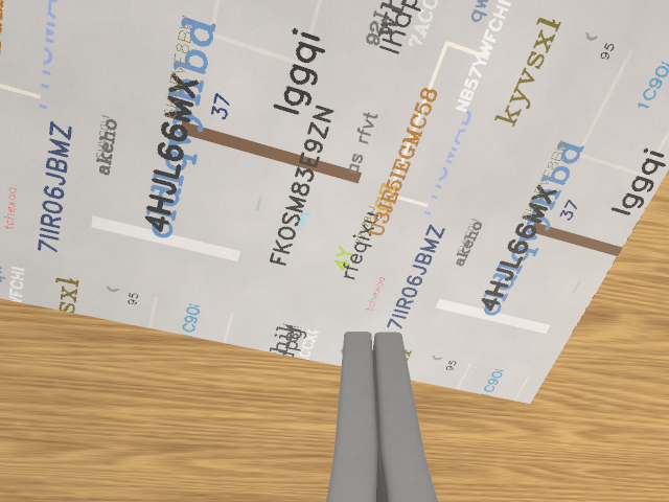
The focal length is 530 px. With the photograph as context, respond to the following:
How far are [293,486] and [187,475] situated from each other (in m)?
0.058

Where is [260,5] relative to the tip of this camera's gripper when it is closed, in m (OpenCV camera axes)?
(-0.035, -0.113, 0.063)

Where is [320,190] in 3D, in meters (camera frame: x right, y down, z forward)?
(-0.006, -0.025, 0.220)

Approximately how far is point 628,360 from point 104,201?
10.57 inches

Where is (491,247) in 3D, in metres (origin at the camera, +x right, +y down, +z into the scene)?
(0.072, -0.002, 0.240)

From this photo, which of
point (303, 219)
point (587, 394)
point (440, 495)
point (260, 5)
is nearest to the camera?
point (260, 5)

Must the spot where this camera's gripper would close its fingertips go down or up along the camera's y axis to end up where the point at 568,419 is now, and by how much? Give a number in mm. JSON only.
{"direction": "down", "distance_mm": 69}

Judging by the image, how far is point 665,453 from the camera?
31.2cm

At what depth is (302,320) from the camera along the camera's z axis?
247 mm

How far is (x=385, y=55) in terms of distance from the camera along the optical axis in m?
0.199

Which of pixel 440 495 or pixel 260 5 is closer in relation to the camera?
pixel 260 5

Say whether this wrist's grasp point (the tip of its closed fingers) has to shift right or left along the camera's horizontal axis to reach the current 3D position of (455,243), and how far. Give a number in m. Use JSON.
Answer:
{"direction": "right", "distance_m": 0.046}

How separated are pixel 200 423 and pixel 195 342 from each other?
0.050 m

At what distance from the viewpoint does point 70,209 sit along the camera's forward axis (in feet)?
0.698

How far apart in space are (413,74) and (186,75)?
86 mm

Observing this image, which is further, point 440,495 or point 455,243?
point 440,495

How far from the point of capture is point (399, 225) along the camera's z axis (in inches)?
9.06

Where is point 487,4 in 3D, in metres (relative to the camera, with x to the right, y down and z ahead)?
(0.057, -0.091, 0.195)

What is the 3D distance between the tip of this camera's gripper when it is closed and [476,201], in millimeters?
126

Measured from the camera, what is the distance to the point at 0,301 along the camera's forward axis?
227mm

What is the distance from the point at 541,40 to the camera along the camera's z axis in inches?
7.96

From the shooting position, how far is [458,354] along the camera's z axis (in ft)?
0.867

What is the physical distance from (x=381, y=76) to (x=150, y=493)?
245 mm

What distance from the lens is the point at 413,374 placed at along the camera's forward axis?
0.267 m

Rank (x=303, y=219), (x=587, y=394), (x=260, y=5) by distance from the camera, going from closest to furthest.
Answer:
1. (x=260, y=5)
2. (x=303, y=219)
3. (x=587, y=394)

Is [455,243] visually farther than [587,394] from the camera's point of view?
No
